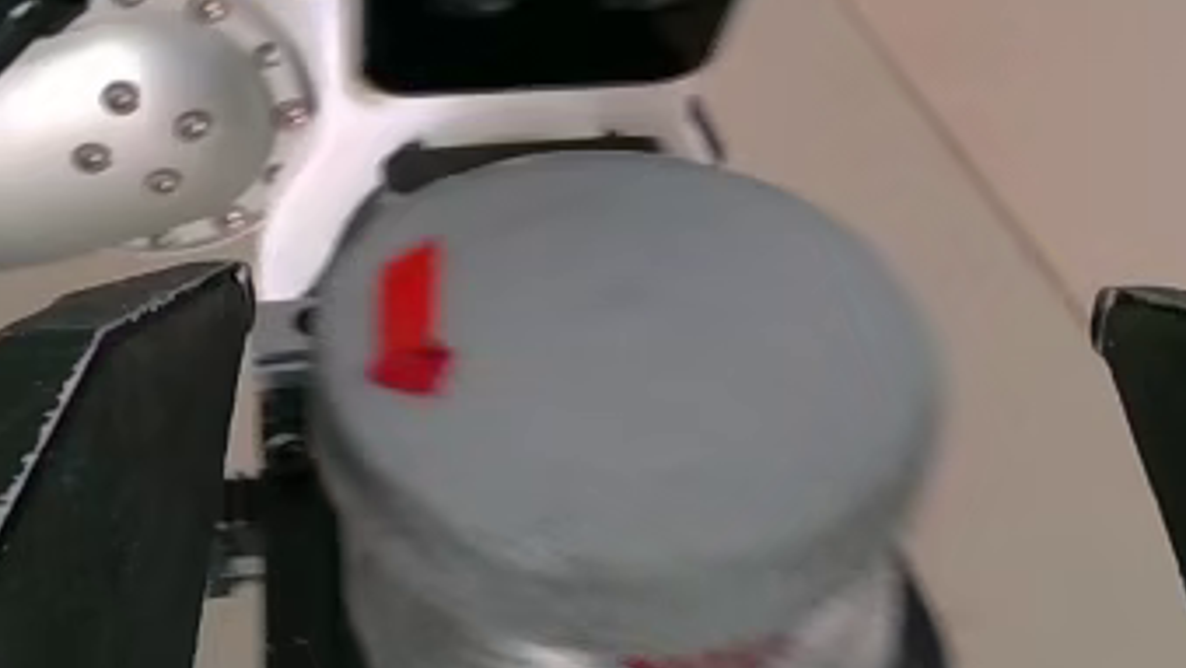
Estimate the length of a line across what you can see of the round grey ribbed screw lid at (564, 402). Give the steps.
Physical size: about 4.1 cm
Endpoints: (323, 402), (935, 402)
Size in pixels = 935 - 323 = 612 px
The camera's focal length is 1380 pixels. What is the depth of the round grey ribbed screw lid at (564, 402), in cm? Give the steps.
Distance = focal length * physical size / size in pixels = 1380 * 4.1 / 612 = 9.2 cm
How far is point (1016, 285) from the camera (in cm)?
47.2
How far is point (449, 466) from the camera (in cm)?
8.6
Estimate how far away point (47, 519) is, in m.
0.066
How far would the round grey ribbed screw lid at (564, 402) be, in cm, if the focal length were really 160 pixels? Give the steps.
Distance = focal length * physical size / size in pixels = 160 * 4.1 / 612 = 1.1 cm
